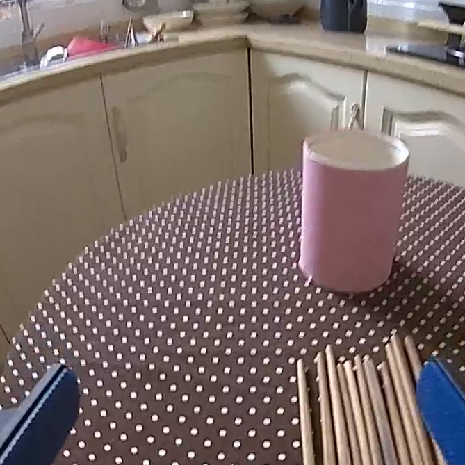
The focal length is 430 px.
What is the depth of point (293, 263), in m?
0.380
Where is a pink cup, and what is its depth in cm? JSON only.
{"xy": [353, 172], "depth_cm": 28.6}
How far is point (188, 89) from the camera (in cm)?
107.3
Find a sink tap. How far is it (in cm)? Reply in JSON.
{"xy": [28, 40], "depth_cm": 110.0}
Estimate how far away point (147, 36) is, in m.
1.179
